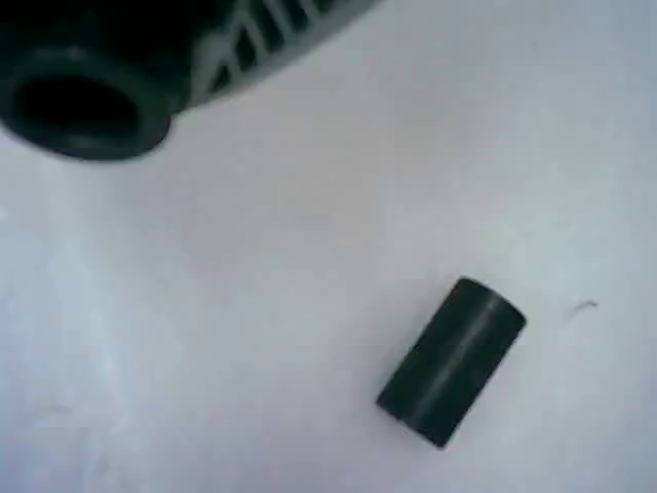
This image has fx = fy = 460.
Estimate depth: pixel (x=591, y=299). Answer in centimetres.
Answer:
18.8 centimetres.
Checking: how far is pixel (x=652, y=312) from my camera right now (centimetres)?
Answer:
18.2 centimetres.
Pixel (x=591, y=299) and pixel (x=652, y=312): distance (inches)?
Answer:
0.9 inches.
